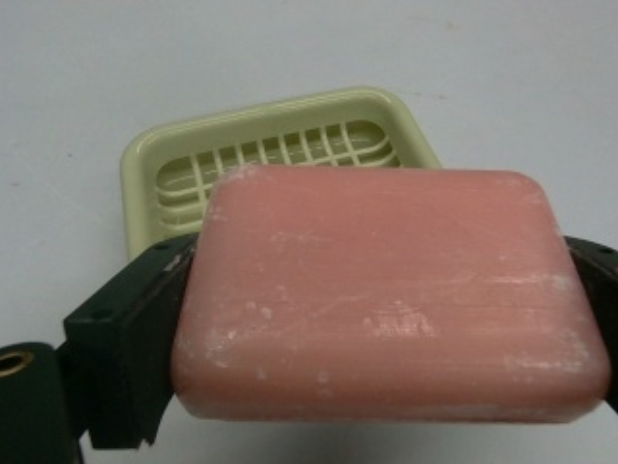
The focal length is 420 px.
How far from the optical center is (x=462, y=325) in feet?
0.22

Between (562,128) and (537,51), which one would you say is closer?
(562,128)

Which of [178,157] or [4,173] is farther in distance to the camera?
[4,173]

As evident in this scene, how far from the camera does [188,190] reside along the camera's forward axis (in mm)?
179

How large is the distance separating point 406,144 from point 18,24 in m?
0.25

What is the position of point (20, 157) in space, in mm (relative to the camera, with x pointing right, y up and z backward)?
(-140, 36, -211)

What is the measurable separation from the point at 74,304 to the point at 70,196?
0.182ft

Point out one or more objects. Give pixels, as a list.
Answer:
- pale yellow slatted soap dish (244, 159)

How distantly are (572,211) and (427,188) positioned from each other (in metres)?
0.15

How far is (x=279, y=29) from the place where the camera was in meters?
0.26

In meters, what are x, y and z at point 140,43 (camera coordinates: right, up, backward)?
(-0.101, 0.113, -0.257)

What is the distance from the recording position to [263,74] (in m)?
0.24

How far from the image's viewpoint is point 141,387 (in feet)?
0.22

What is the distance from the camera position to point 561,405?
63 millimetres

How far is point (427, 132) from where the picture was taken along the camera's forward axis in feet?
0.71

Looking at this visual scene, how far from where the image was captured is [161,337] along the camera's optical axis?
0.239ft

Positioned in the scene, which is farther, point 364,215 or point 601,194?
point 601,194

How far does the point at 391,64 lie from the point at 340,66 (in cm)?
3.0
